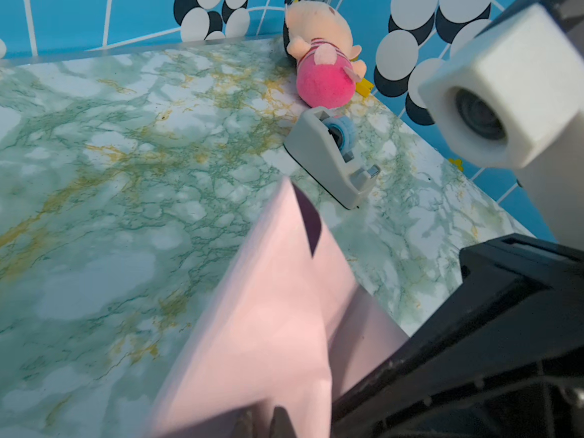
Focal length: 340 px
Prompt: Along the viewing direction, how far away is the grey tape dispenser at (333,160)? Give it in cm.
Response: 38.5

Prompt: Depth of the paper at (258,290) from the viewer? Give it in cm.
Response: 8.4

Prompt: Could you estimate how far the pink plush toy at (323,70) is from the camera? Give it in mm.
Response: 453

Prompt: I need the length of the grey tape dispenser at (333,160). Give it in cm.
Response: 11.3

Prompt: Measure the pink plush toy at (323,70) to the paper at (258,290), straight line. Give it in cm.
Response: 43.4

